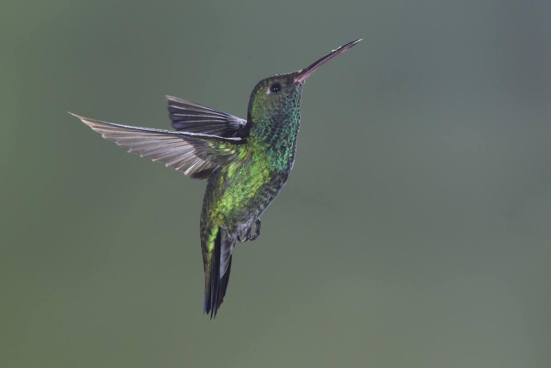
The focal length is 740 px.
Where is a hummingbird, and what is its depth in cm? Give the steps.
Location: (228, 162)
Opposite edges: (204, 312), (353, 41)
Apparent size = sqrt((353 - 204)^2 + (312 - 41)^2) = 309 px
Actual size ≈ 9.2 cm
Depth = focal length * actual size / apparent size = 740 * 9.2 / 309 = 22.0 cm
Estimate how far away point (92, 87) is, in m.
0.308
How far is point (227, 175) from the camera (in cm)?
22.3
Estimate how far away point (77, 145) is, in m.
0.310
